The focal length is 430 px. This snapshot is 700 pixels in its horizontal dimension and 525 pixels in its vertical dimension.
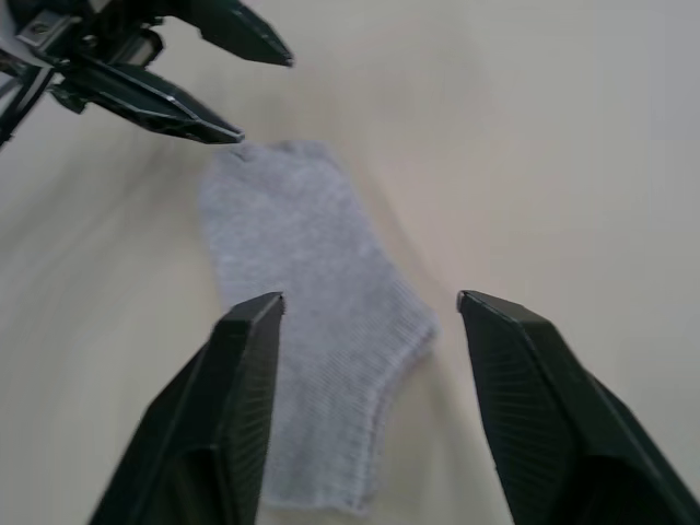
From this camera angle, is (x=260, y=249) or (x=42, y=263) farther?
(x=42, y=263)

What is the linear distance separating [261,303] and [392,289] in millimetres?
67

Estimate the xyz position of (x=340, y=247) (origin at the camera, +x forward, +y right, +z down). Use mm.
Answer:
(181, -3, -5)

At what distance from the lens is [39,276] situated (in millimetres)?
290

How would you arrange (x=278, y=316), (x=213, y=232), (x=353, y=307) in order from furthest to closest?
(x=213, y=232), (x=353, y=307), (x=278, y=316)

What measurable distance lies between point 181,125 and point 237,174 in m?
0.05

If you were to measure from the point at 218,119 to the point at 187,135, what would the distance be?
1.6 centimetres

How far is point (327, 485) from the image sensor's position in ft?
0.41

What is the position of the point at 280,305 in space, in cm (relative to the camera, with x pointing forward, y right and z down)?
(11.2, -1.7, 1.2)

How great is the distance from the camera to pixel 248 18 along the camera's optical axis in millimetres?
196

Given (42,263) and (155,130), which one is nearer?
(155,130)

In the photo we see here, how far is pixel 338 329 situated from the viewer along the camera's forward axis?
0.16m

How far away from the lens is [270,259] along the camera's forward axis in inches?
7.66

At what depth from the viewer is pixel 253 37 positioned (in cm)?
19.8

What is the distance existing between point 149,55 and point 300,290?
0.422ft

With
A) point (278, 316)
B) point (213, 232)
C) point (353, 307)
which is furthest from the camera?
point (213, 232)

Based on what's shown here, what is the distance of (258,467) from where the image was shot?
7.4cm

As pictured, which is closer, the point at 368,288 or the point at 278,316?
the point at 278,316

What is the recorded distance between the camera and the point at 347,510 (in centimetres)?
12.1

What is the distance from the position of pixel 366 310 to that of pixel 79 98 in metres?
0.15

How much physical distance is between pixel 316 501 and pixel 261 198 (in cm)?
14.2

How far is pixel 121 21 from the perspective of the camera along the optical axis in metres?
0.18

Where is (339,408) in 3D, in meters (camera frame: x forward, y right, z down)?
(0.136, -0.003, 0.047)
